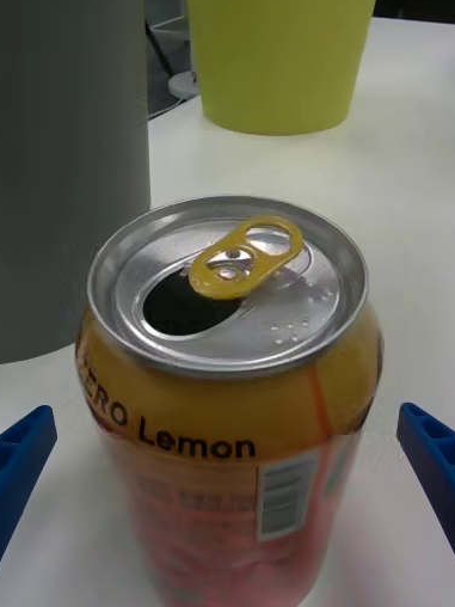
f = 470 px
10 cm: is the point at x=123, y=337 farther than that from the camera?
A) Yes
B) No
B
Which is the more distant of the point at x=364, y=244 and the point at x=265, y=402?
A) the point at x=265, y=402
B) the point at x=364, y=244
B
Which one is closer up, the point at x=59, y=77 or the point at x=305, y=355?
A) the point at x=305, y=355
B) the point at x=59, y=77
A
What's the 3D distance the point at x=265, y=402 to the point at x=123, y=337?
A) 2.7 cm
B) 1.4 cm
A
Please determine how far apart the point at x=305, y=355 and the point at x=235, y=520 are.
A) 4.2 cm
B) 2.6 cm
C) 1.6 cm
A
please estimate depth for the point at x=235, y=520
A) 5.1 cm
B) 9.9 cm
B
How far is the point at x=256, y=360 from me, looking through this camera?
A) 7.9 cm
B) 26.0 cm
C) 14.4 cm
A
